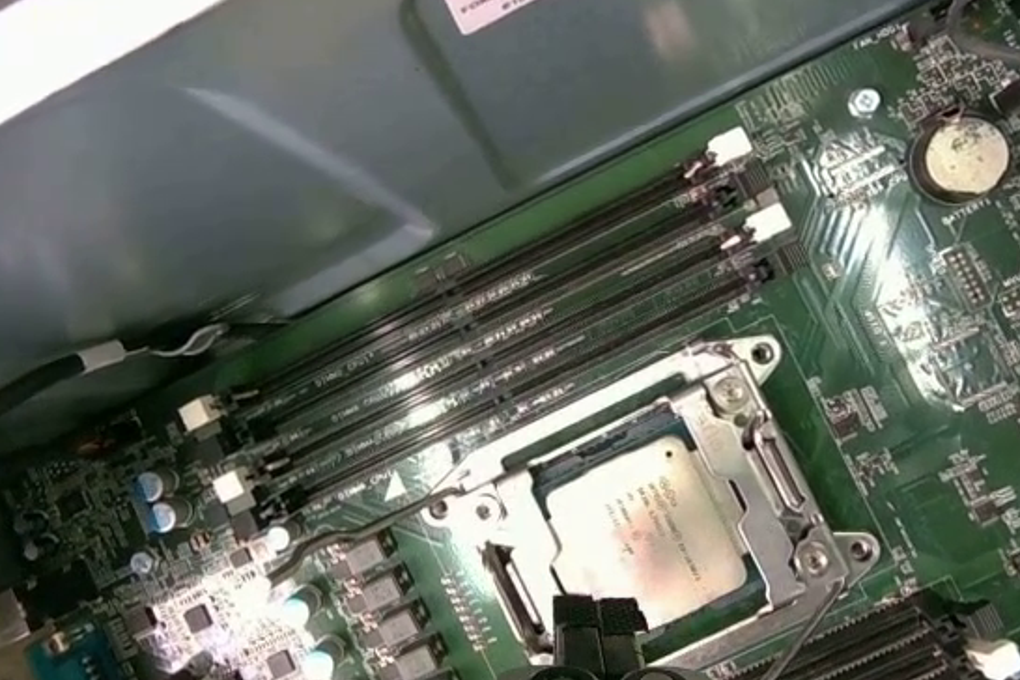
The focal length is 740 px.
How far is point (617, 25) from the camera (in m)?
0.116
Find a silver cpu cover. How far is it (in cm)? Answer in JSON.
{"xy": [731, 411], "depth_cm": 18.5}
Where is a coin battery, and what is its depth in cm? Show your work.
Pixel: (963, 155)
Edges: (936, 199), (983, 114)
Size in pixels = √((983 - 936)² + (199 - 114)²) = 97 px
Physical size ≈ 2.3 cm
Depth = focal length × physical size / size in pixels = 740 × 2.3 / 97 = 17.5 cm
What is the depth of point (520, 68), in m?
0.115
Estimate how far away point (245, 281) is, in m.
0.165
